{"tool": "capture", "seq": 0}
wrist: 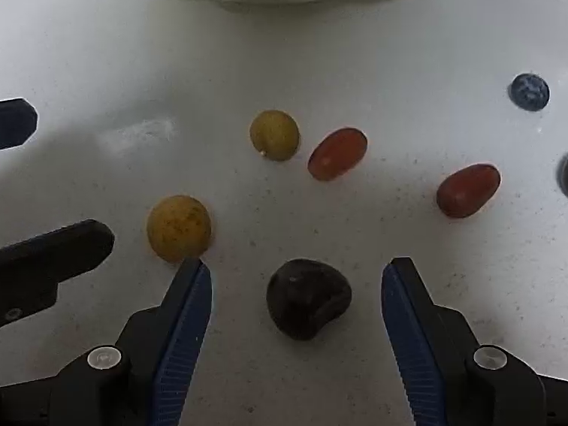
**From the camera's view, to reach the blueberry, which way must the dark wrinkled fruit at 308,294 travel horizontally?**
right

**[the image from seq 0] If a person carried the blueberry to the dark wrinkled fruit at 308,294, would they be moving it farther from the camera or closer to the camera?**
closer

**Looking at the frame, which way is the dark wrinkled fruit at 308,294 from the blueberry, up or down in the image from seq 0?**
down

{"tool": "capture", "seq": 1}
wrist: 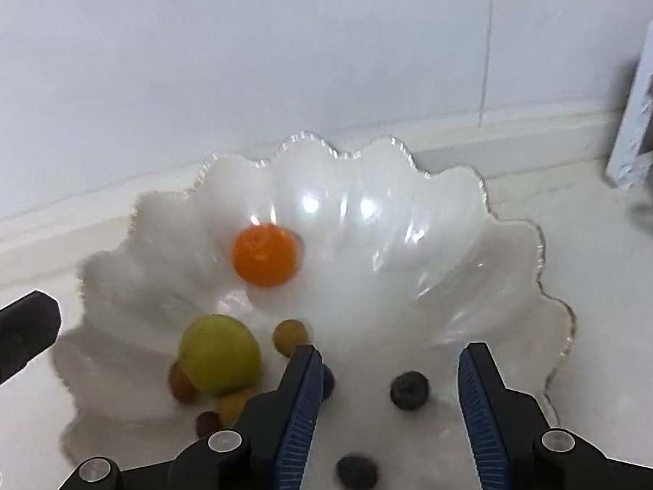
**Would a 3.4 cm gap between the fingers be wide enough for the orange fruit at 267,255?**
nope

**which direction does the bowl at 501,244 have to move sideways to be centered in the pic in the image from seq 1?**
left

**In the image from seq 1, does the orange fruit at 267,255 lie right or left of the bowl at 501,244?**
left

